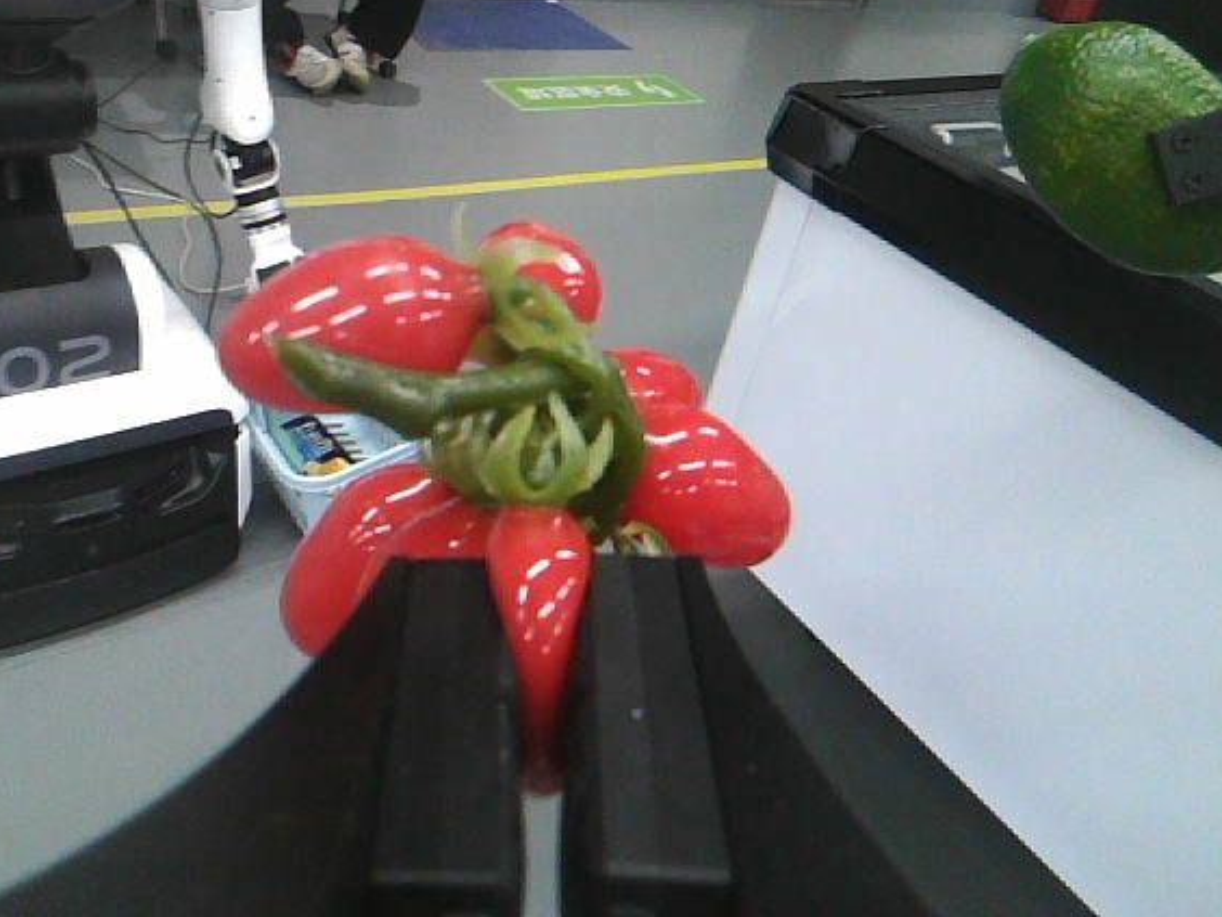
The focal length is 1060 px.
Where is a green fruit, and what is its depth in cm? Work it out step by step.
Pixel: (1095, 87)
Opposite edges: (1096, 23), (1161, 272)
Size in the image = √((1161 − 1096)² + (272 − 23)²) = 257 px
True size ≈ 7.3 cm
Depth = focal length × true size / size in the image = 1060 × 7.3 / 257 = 30.1 cm
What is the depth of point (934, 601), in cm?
101.4
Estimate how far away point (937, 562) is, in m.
1.004
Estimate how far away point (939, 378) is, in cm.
96.2
